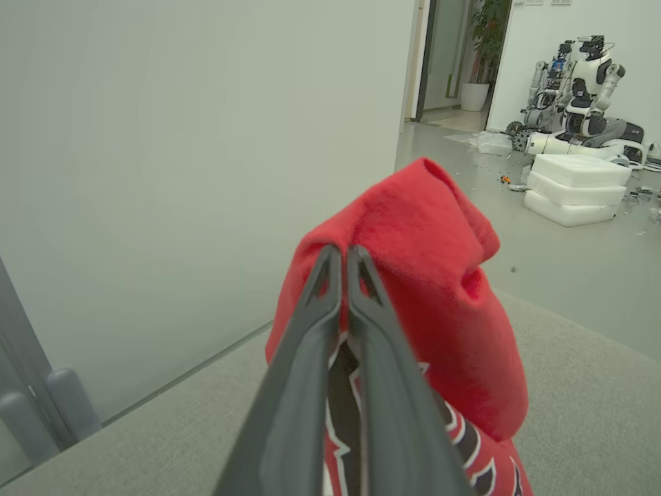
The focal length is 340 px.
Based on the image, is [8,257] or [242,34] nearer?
[8,257]

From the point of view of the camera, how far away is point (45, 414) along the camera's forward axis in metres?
0.541

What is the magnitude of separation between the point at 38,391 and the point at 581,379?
2.576 ft

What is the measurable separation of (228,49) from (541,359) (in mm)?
659

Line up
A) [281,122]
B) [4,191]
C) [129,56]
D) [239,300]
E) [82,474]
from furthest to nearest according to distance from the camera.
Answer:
1. [239,300]
2. [281,122]
3. [129,56]
4. [4,191]
5. [82,474]

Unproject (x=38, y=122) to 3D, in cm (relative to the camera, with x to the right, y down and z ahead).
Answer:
(-36.8, -15.9, 40.6)

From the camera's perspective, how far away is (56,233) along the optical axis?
18.42 inches

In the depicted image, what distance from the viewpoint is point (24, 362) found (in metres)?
0.499

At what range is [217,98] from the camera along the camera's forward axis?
56.7 centimetres

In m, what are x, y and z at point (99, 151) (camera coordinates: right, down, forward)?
(-0.330, -0.138, 0.468)

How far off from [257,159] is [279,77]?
0.539ft

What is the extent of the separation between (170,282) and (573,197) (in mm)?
1881

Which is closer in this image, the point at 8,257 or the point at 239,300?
the point at 8,257

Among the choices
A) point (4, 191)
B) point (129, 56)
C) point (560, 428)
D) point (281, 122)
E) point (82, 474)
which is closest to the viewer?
point (82, 474)

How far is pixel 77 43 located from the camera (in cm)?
40.3

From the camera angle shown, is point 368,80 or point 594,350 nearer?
point 594,350

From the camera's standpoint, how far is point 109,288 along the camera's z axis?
0.556 meters

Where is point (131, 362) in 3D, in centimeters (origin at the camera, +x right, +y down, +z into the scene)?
(-37.9, 21.9, 64.0)

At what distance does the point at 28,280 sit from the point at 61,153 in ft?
0.615

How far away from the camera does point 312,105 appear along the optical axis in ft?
2.399

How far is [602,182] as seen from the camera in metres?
1.655

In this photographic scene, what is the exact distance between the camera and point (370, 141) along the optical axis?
938 mm

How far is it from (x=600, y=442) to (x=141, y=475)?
1.409 ft
